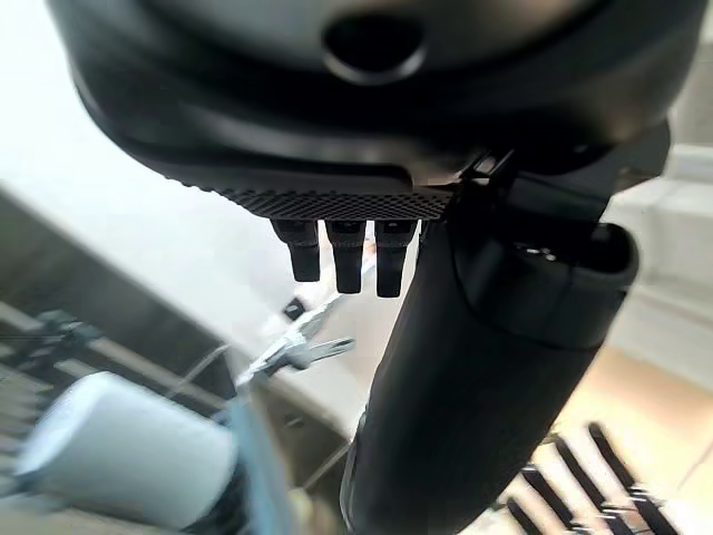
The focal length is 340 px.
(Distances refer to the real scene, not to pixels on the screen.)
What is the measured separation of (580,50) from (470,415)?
0.181 feet

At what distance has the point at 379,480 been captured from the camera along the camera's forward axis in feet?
0.240

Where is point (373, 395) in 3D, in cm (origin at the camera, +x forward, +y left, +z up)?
(7.2, 0.0, -2.4)

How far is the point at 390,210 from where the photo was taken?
9.0cm

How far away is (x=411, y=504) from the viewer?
2.83 inches

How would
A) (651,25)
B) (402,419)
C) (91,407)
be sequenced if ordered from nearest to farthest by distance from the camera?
(651,25) < (402,419) < (91,407)

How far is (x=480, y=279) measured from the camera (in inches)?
1.92

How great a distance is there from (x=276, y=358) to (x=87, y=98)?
46.7 centimetres

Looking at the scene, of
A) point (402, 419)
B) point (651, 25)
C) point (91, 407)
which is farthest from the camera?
point (91, 407)

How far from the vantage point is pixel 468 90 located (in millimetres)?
44

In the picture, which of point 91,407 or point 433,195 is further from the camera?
point 91,407

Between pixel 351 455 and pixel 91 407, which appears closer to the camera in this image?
pixel 351 455

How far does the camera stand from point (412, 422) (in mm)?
64

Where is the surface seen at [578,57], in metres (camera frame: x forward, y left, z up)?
(0.040, -0.024, 0.027)

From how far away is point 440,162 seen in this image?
0.054m

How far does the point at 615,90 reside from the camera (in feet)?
0.144

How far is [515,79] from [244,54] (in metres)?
0.034

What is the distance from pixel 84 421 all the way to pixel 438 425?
24.8cm

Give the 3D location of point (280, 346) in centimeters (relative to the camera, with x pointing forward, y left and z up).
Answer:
(48.0, 13.4, -9.0)

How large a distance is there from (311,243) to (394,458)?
0.379 ft

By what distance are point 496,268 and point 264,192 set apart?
0.158 ft

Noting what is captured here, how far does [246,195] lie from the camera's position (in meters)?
0.075

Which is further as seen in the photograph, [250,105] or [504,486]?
[504,486]
